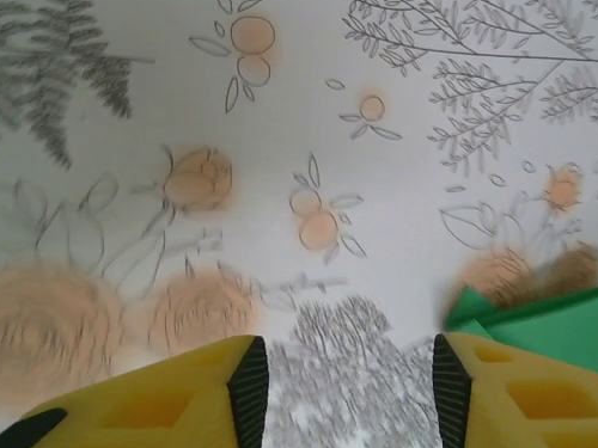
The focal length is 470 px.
The distance from the fingertips to the green paper near (580, 329) is 12.0 centimetres.
